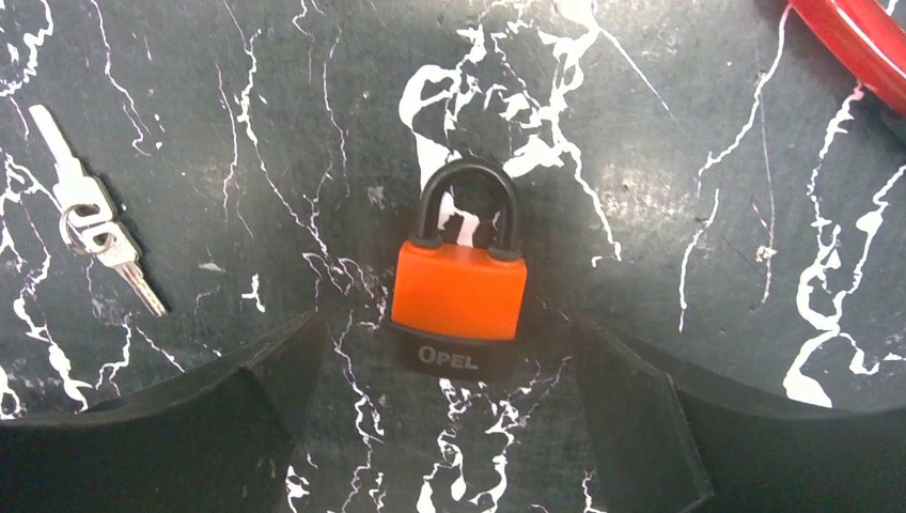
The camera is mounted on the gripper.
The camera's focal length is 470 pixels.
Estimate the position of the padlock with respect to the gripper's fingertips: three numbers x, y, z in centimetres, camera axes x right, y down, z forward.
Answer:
0.4, -1.2, -0.3
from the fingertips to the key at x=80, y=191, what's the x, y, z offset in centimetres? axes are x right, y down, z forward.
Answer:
-12.8, -4.3, 1.0
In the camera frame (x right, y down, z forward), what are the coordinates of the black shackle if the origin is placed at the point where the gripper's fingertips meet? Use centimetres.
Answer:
-0.7, -2.6, 0.1
